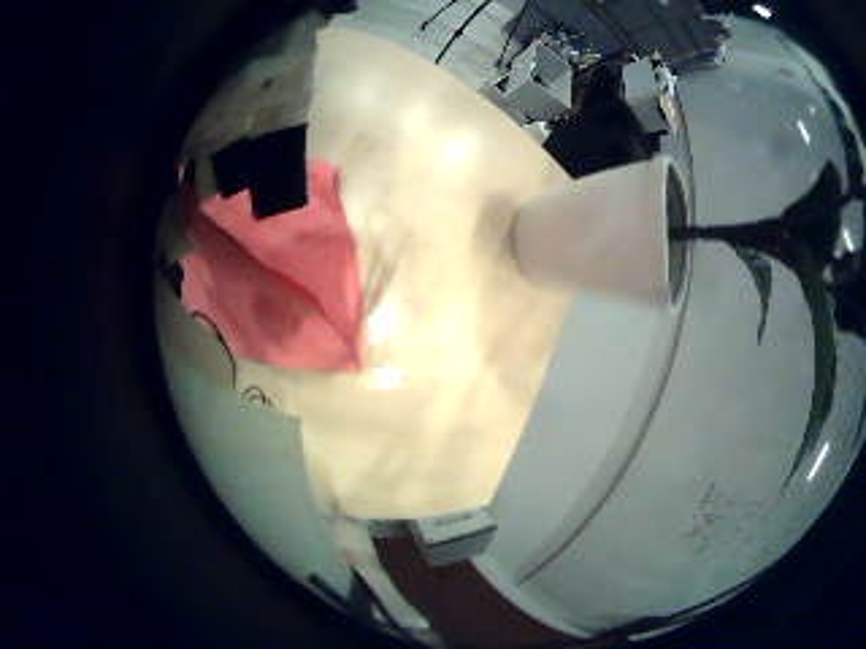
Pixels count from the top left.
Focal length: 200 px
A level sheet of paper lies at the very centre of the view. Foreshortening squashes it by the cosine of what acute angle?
Roughly 21°.
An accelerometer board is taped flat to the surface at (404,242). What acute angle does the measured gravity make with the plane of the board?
Roughly 90°.
